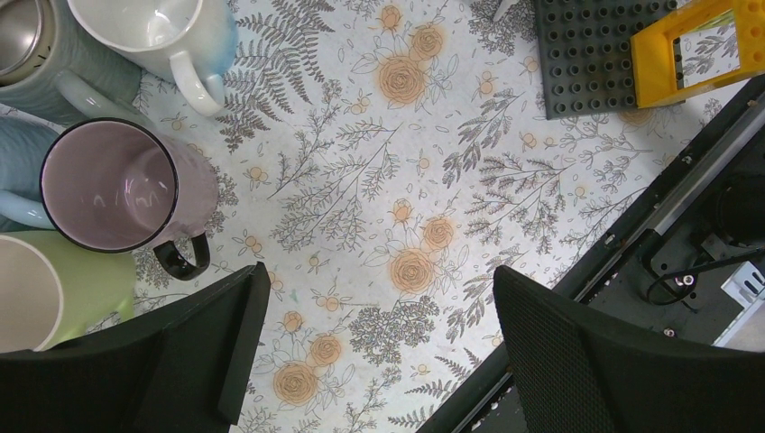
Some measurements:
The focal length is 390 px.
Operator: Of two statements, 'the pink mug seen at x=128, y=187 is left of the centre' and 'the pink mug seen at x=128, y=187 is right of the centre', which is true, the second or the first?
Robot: the first
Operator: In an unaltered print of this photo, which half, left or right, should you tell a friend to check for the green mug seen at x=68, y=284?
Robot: left
